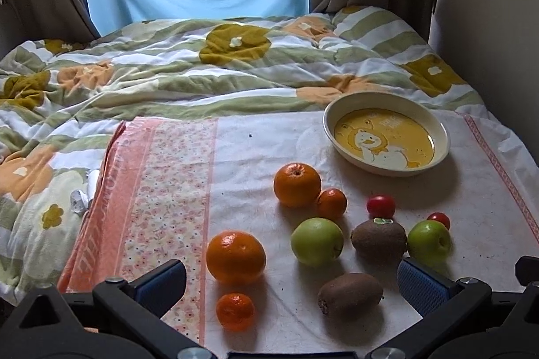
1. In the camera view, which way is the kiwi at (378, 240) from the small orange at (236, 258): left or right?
right
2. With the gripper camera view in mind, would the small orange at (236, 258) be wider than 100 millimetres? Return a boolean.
false
